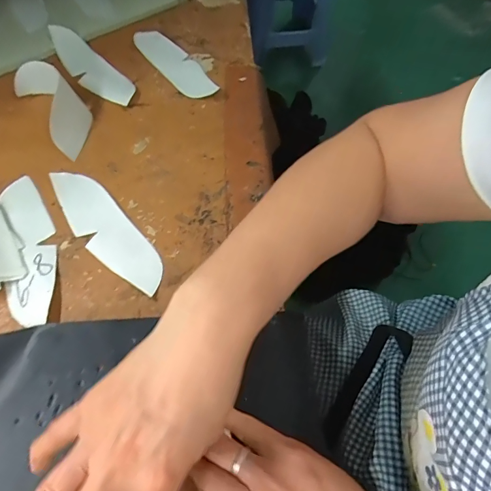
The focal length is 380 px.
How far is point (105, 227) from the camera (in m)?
0.440
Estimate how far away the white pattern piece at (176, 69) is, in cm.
60.0
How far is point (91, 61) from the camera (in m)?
0.577
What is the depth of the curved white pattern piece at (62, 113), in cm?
50.7
